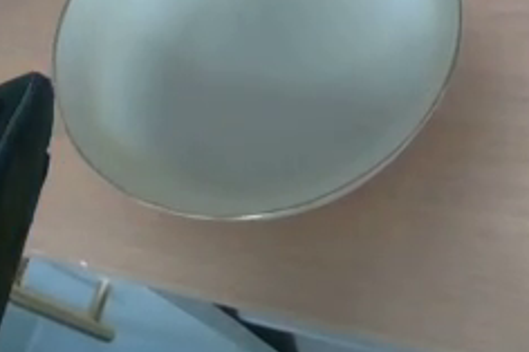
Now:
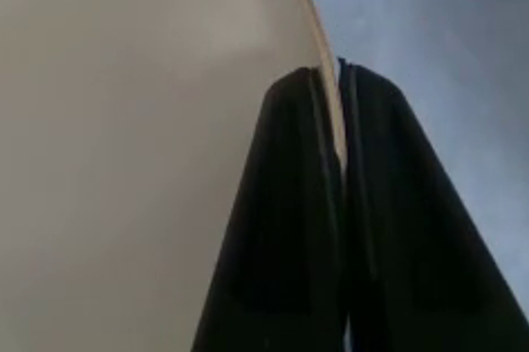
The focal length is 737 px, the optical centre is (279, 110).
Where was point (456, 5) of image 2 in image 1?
out of view
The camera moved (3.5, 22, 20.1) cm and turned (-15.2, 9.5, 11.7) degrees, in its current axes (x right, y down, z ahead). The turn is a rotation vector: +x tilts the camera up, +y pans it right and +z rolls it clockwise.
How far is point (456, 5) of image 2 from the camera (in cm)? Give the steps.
In image 1: out of view, so can't triangulate
Depth by eye ≈ 78.4 cm
